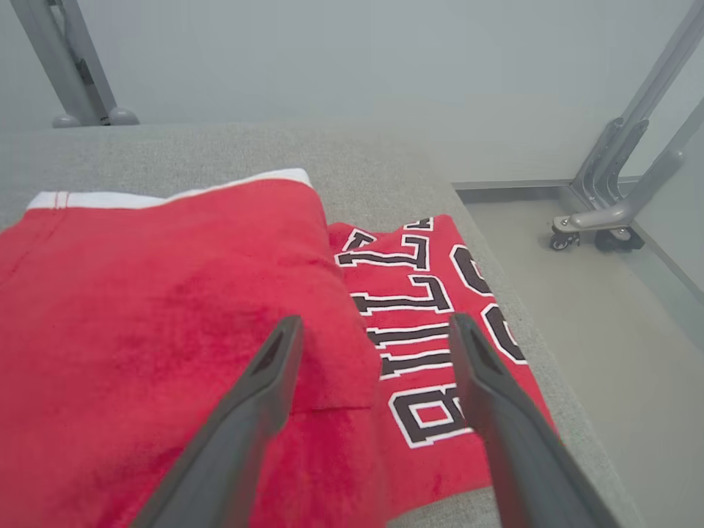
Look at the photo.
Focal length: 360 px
Between the point at (84, 155) and the point at (262, 77), which is further from where the shot was taken?
(A) the point at (84, 155) (B) the point at (262, 77)
(B)
Which is closer to the camera if you compare the point at (525, 471) and the point at (286, 95)?
(A) the point at (286, 95) (B) the point at (525, 471)
(B)
What's the range from the camera to the point at (647, 104)?
(A) 136.0 centimetres (B) 34.9 centimetres (C) 68.9 centimetres (D) 17.7 centimetres
(C)
